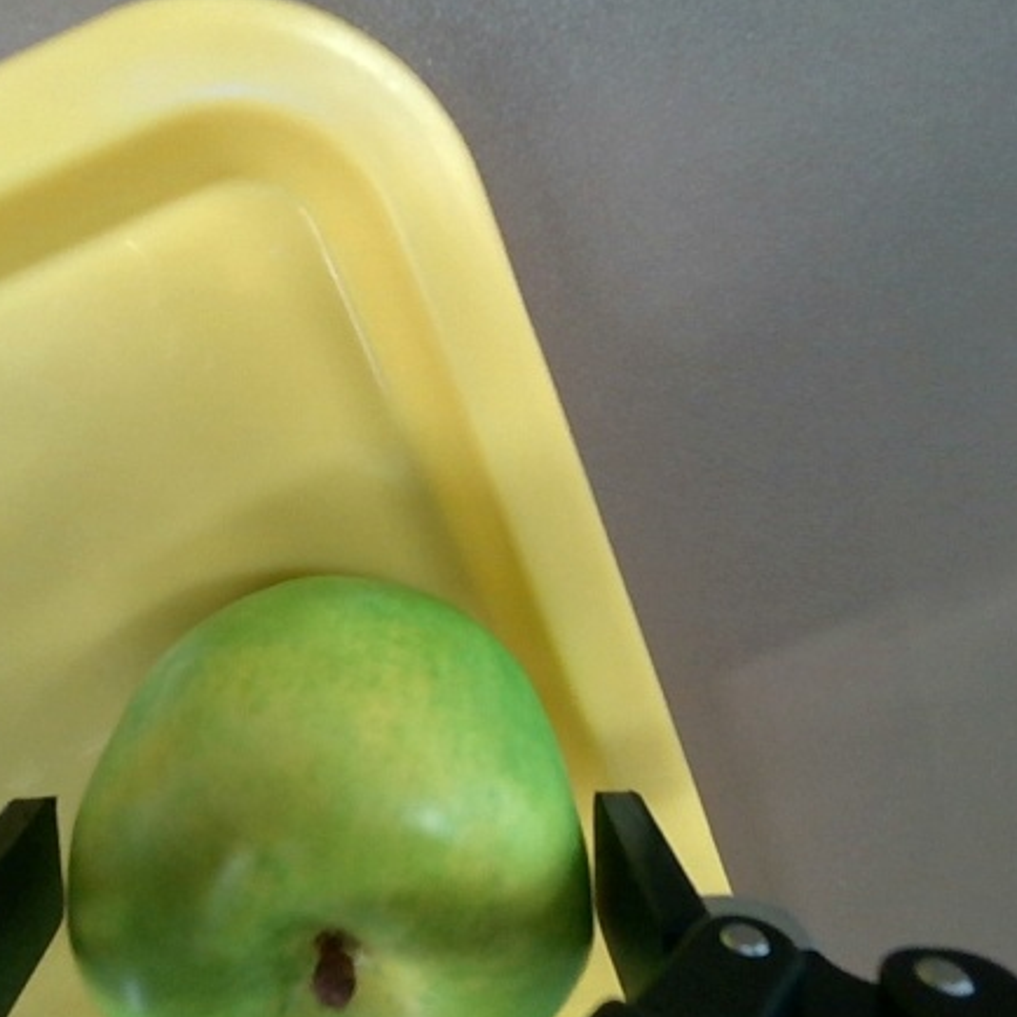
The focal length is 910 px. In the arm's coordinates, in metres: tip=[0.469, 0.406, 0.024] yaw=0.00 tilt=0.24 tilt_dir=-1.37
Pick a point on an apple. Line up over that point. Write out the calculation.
Apple: at (338, 830)
Going straight down, the gripper lands at: (327, 811)
Offset right in the image ≈ 0.003 m
Offset up in the image ≈ 0.028 m (measured parallel to the ground, though from here the point appears below the landing spot)
Image right, in the arm's axes = (cos(yaw), sin(yaw)) = (cos(0.00), sin(0.00)) = (1.000, 0.000)
Image up, in the arm's axes = (-sin(yaw), cos(yaw)) = (0.000, 1.000)
Move = offset right × image right + offset up × image up = 0.003 × (1.000, 0.000) + 0.028 × (0.000, 1.000) = (0.003, 0.028) m
New position = tip + move = (0.469, 0.406) + (0.003, 0.028) = (0.472, 0.434) m
Distance to move = √(0.003² + 0.028²) = 0.028 m
Already lined up (within 0.02 m)? 0.028 ≥ 0.02, so no
